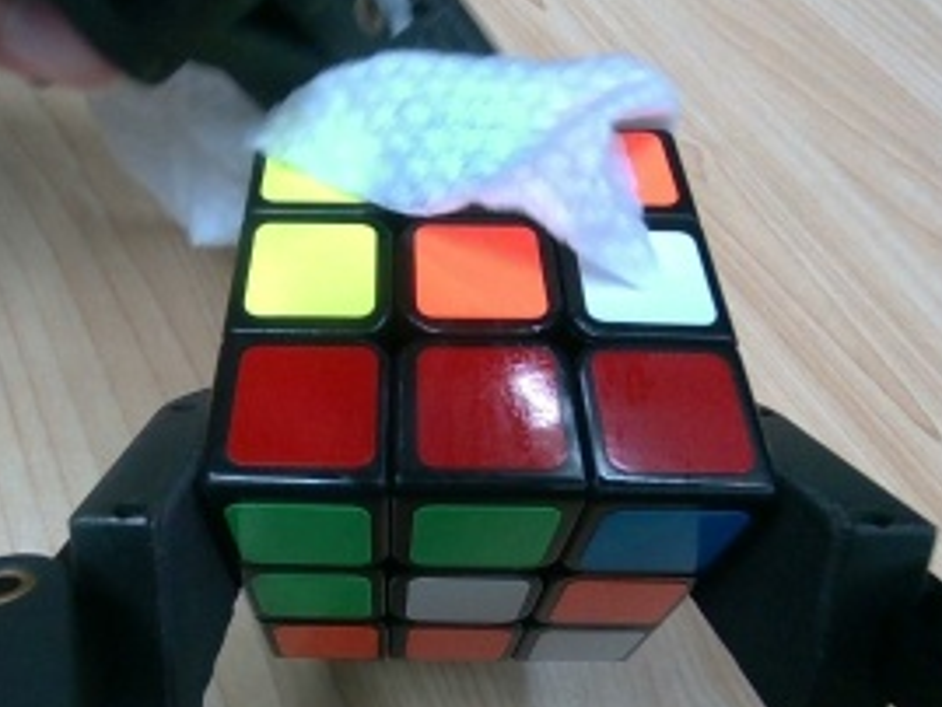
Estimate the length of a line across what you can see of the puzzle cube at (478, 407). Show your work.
Physical span ≈ 4.9 cm
Opposite edges: (212, 431), (743, 384)
Span in pixels = √((743 - 212)² + (431 - 384)²) = 533 px
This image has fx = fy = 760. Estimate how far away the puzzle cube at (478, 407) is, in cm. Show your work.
Distance = focal length × physical span / span in pixels = 760 × 4.9 / 533 = 7.0 cm
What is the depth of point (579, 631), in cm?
9.4
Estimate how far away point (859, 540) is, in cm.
6.1
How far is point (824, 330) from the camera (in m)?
0.195
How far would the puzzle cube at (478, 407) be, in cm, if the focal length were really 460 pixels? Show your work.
Distance = focal length × physical span / span in pixels = 460 × 4.9 / 533 = 4.2 cm
